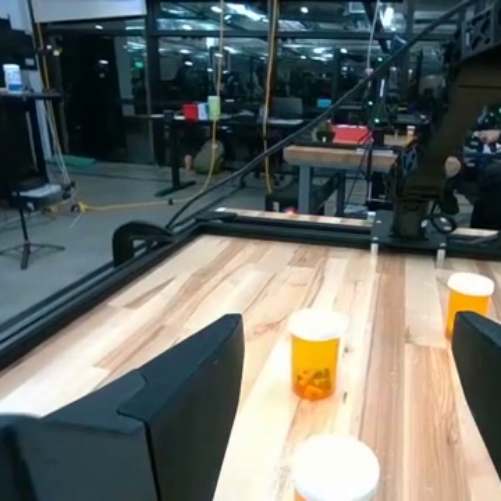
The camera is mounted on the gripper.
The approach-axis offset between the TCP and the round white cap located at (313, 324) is 238 millimetres.
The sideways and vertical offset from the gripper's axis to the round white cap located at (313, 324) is 10 millimetres left and 128 millimetres down.
